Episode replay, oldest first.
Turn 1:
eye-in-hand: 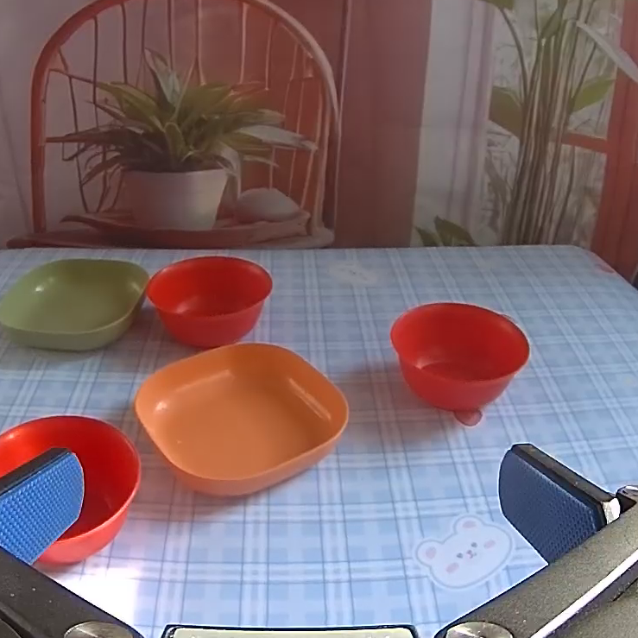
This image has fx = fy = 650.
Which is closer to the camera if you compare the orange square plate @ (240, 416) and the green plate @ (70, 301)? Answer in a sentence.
The orange square plate is closest.
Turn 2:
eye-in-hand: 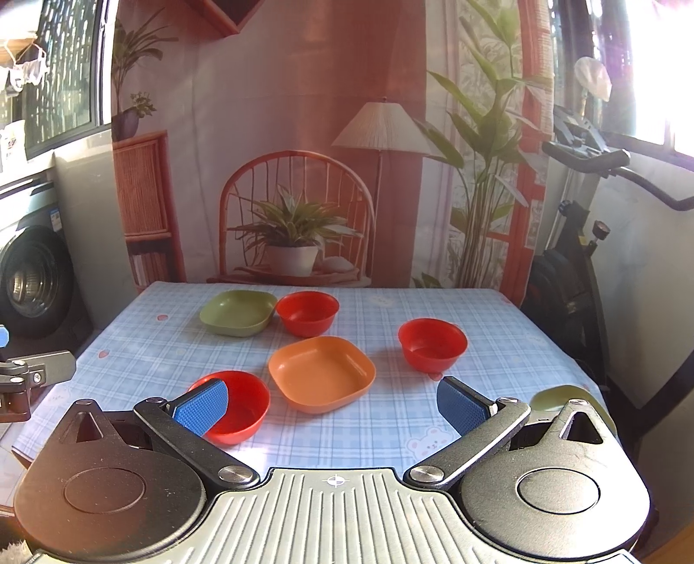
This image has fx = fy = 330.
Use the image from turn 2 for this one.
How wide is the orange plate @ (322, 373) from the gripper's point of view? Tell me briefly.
Somewhere near 145 millimeters.
